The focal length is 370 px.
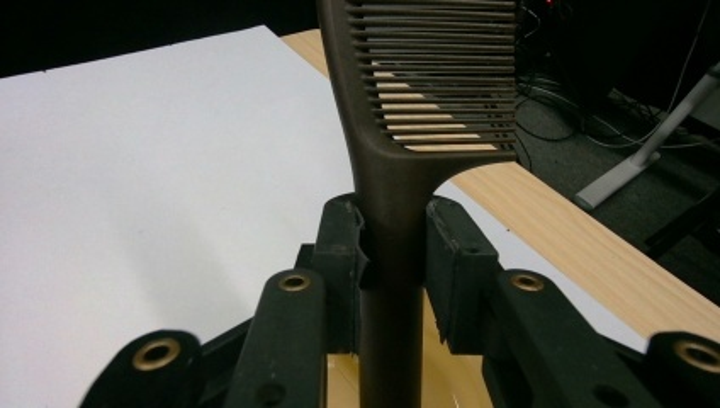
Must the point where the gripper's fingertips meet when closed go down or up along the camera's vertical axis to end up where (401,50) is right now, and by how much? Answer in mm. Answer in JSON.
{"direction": "up", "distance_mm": 44}

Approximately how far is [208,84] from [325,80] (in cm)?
12.3

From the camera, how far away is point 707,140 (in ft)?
4.46

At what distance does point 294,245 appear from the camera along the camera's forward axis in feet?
0.86

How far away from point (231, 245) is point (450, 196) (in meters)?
0.18

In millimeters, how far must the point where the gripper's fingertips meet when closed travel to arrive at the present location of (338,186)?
194

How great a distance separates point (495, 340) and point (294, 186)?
0.25 metres

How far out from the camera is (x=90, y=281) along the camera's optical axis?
23.1 cm

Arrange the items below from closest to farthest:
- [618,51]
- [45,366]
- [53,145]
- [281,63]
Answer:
[45,366], [53,145], [281,63], [618,51]

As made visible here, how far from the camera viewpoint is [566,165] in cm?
138.0

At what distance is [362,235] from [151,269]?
20.0 centimetres

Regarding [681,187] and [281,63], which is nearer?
[281,63]

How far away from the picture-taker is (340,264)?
76 mm

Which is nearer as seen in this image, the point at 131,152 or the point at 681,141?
the point at 131,152

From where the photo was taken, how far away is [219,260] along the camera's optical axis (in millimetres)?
248

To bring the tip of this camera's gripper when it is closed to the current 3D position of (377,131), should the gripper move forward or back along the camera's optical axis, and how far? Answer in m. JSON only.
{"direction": "back", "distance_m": 0.021}

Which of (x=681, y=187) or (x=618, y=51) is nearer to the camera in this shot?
(x=618, y=51)

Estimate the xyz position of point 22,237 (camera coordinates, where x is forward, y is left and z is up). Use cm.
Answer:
(24.7, 22.7, -2.3)

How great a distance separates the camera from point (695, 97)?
1.11 m

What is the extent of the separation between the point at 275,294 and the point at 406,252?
0.130 ft

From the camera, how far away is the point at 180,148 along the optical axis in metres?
0.32

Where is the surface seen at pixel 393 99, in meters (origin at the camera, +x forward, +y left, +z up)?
(0.092, -0.008, 0.026)

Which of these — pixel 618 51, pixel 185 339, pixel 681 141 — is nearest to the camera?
pixel 185 339

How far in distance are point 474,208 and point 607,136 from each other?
1552mm

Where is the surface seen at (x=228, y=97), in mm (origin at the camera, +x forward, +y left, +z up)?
(372, 132, 107)

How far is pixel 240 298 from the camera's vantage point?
232 mm

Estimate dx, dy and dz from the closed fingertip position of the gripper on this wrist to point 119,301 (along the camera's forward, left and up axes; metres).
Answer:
(0.112, 0.155, -0.054)
